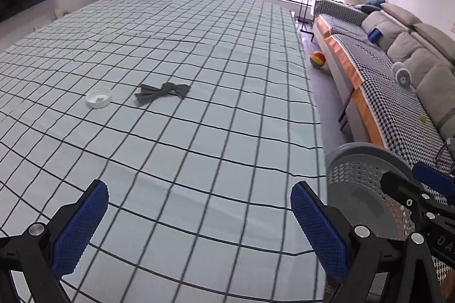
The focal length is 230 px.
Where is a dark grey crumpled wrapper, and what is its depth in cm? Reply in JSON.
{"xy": [163, 93], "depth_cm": 33.4}
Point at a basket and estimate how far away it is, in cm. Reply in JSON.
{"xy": [364, 167], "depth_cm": 32.8}
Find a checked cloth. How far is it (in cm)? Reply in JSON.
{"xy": [200, 137], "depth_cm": 27.9}
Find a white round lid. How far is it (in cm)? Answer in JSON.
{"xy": [98, 97], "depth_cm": 32.8}
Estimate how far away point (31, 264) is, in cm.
4.4
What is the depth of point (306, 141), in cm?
27.8
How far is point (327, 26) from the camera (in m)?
1.861
